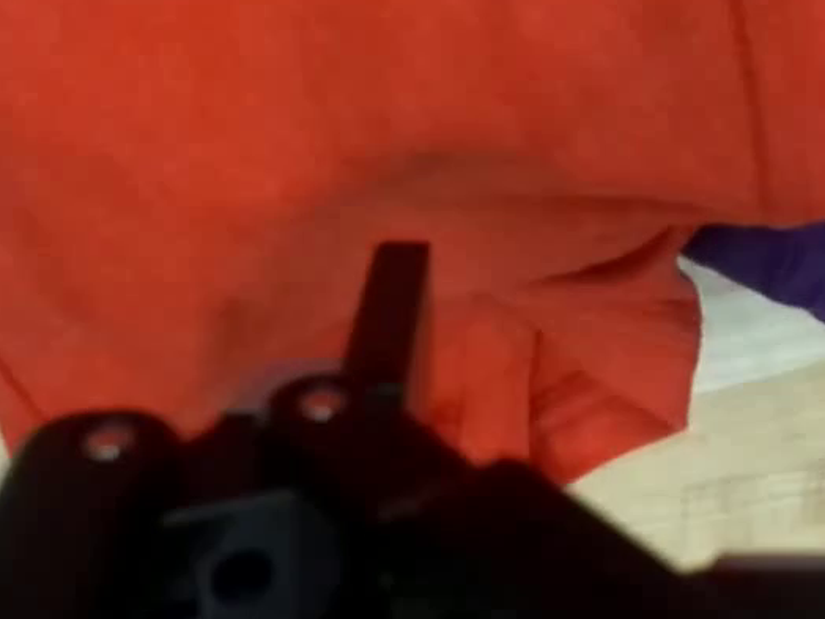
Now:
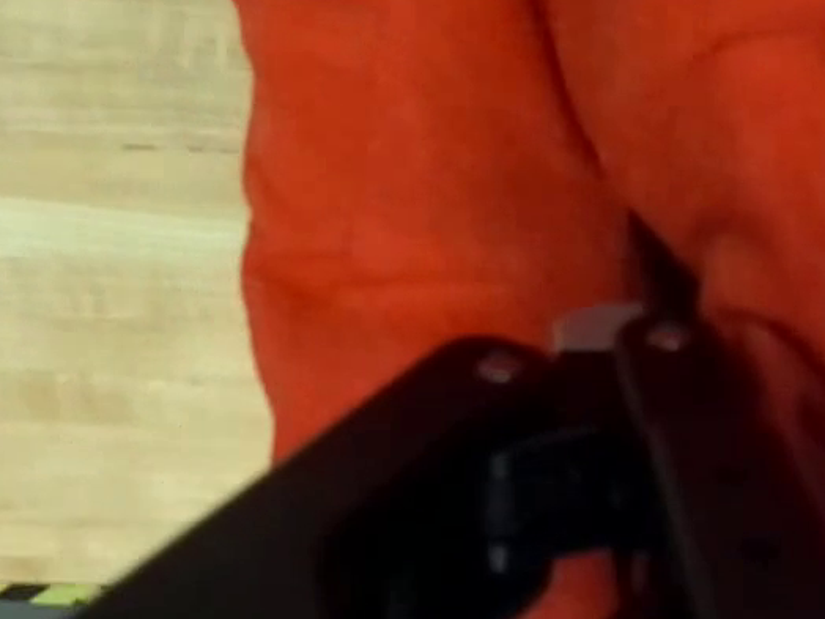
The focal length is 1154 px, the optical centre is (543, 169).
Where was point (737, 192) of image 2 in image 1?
moved
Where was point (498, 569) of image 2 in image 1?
on the gripper
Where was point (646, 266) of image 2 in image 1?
moved
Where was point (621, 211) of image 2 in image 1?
moved
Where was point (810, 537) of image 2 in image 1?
on the gripper
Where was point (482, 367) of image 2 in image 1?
on the gripper
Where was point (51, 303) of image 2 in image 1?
out of view
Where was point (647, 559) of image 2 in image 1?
on the gripper
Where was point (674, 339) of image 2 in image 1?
on the gripper
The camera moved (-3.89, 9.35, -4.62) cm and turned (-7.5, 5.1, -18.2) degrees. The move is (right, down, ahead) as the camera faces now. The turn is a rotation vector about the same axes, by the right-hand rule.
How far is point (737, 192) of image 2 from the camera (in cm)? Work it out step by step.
Match in image 1: it moved, so can't triangulate
Depth by eye ≈ 12.7 cm
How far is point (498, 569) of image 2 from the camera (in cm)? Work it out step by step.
Match in image 1: it moves with the camera, so can't triangulate
Depth by eye ≈ 11.9 cm
